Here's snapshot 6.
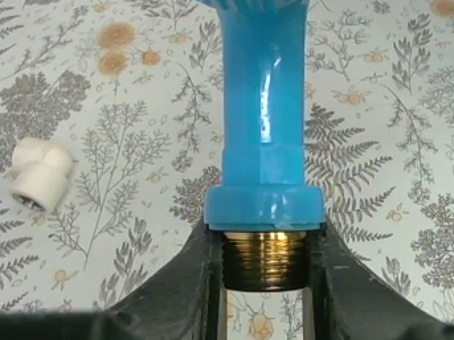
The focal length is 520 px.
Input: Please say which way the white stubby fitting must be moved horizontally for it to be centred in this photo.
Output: Right
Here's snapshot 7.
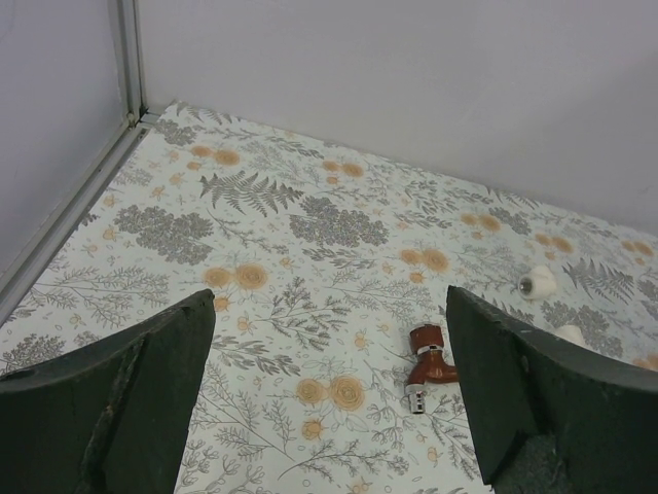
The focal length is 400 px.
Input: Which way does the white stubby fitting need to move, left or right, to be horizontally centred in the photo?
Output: Left
